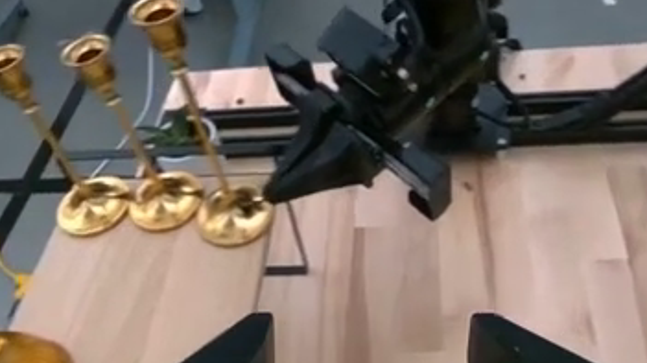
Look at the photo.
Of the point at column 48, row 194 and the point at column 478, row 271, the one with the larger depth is the point at column 48, row 194.
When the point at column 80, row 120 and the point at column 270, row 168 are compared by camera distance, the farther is the point at column 80, row 120.
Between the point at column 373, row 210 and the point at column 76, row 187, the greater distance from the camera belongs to the point at column 373, row 210.
